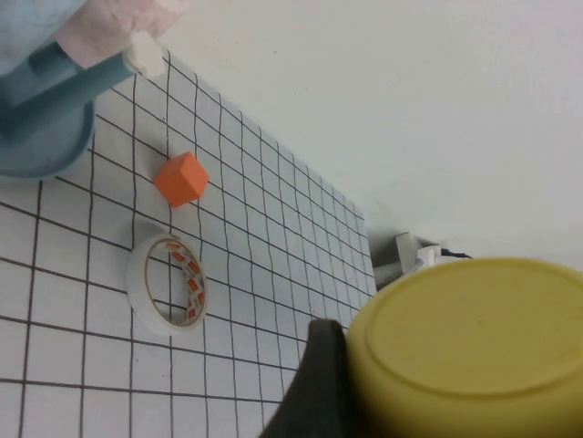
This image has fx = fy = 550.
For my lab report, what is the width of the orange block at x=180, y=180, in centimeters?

4.7 cm

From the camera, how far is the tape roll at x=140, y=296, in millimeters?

Roughly 463 mm from the viewpoint.

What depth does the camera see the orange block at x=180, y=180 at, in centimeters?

I'd estimate 53.6 cm.

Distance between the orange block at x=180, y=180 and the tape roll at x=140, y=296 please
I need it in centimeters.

Straight line: 12.7 cm.

